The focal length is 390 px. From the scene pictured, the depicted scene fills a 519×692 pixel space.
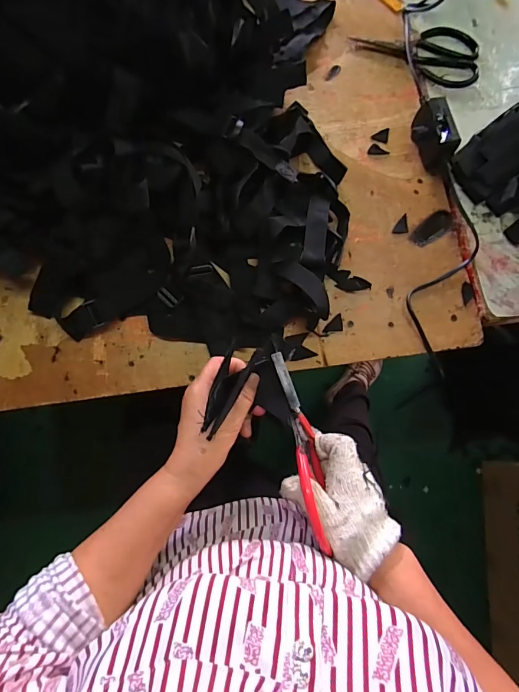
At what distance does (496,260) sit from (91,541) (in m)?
0.54

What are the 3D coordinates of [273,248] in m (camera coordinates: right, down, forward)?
(0.017, -0.112, 0.445)

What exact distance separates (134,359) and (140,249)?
0.13m

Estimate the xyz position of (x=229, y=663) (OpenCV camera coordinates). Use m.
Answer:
(-0.017, 0.179, 0.218)

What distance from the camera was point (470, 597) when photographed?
39.81 inches

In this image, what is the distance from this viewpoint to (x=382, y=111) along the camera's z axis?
526 millimetres

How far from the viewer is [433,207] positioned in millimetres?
505

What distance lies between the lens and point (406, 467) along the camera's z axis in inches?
43.62

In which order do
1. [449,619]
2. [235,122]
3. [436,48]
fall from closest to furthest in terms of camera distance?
[449,619]
[235,122]
[436,48]

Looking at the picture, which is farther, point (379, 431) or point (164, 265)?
point (379, 431)

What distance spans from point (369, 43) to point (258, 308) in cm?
41.8

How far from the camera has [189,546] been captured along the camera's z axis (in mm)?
388

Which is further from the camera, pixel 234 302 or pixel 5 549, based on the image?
pixel 5 549

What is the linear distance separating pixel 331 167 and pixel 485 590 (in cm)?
112.6

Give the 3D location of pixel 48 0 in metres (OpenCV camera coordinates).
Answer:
(-0.182, -0.298, 0.333)

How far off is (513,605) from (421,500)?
0.954 feet

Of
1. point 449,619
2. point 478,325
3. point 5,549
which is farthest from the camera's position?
point 5,549

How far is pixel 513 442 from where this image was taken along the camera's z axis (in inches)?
42.66

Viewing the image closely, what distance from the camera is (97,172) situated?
374 mm

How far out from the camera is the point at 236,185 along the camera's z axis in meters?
0.43

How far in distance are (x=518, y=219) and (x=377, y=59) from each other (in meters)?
0.29

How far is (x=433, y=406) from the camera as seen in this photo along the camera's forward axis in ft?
3.68

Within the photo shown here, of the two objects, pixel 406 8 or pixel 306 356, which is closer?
pixel 306 356
